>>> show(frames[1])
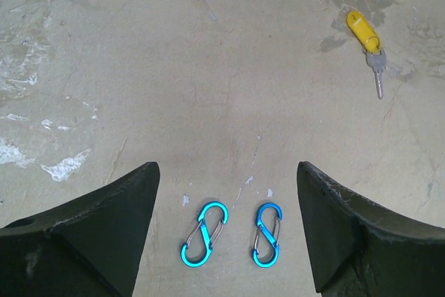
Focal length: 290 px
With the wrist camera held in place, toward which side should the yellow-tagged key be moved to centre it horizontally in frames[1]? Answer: Left
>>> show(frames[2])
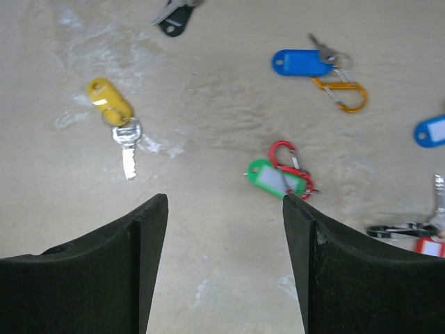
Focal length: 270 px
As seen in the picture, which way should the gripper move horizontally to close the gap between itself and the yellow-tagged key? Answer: Left
